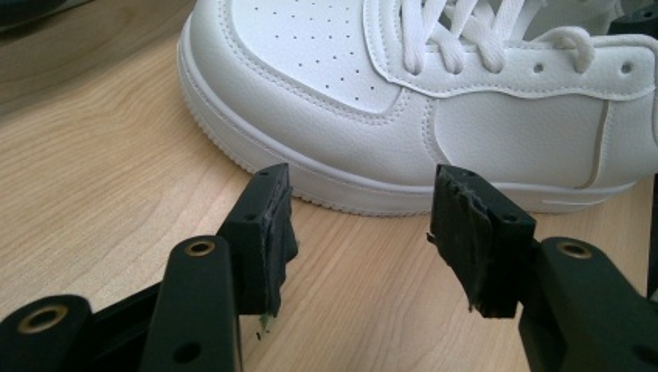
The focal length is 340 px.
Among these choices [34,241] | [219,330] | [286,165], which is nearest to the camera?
[219,330]

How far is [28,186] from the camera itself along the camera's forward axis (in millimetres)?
132

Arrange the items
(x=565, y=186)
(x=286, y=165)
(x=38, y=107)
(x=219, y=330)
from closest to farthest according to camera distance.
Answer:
(x=219, y=330), (x=286, y=165), (x=38, y=107), (x=565, y=186)

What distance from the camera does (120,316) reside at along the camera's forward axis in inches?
2.49

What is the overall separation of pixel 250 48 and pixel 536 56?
0.11 m

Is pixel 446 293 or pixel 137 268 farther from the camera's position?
pixel 446 293

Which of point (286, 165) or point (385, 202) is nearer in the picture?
point (286, 165)

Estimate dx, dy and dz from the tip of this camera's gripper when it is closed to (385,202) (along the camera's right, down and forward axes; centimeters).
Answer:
(1.8, 0.0, 4.9)

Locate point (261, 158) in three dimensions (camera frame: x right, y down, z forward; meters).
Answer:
(-0.029, -0.012, 0.146)

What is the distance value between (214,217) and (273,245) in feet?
0.26

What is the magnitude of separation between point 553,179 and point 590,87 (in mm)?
47

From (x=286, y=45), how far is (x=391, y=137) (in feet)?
0.18

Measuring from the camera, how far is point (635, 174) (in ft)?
0.54

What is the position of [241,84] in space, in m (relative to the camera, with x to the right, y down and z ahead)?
(-0.034, -0.039, 0.130)

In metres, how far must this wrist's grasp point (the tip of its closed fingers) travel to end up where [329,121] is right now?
0.04

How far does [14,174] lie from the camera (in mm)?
133

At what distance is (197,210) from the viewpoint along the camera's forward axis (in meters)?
0.15

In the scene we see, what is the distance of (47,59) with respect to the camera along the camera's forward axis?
0.515 feet

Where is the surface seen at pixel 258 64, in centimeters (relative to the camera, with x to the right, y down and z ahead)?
(-2.7, -4.7, 12.8)

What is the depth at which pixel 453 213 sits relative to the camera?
0.298 ft

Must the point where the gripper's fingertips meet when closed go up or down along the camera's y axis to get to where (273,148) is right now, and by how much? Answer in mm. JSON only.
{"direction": "up", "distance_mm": 23}

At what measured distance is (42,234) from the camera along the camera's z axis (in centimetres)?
12.7

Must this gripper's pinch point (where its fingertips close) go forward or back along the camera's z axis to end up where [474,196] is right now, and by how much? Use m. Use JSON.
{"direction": "back", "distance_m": 0.030}

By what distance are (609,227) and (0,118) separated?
0.35 m

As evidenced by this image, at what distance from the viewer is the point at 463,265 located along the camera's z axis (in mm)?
86

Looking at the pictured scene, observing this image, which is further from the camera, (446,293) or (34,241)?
(446,293)

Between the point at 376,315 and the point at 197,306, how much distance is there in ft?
0.38
